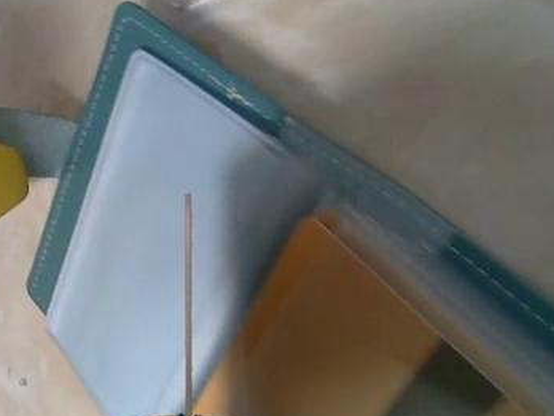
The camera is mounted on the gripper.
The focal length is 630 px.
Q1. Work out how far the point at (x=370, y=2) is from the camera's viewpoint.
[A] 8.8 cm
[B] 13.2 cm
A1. [B]

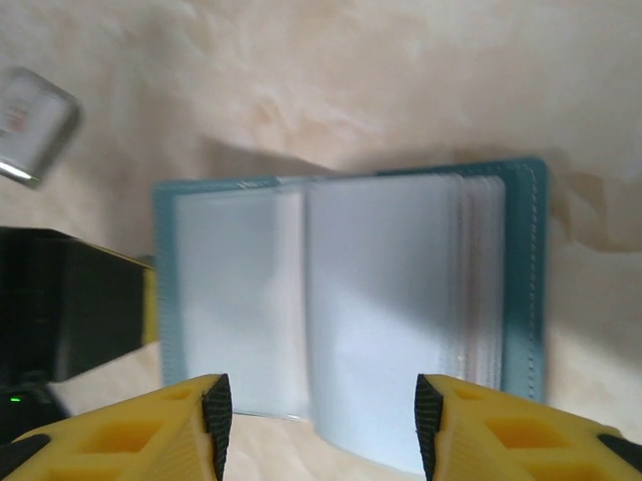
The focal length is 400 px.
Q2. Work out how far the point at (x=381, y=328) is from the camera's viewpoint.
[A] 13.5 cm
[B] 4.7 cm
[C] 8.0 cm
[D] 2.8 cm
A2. [A]

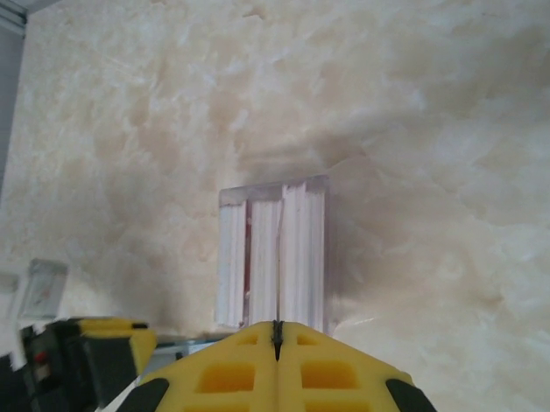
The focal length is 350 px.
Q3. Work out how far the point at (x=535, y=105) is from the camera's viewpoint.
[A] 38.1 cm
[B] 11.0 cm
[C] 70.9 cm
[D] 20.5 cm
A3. [D]

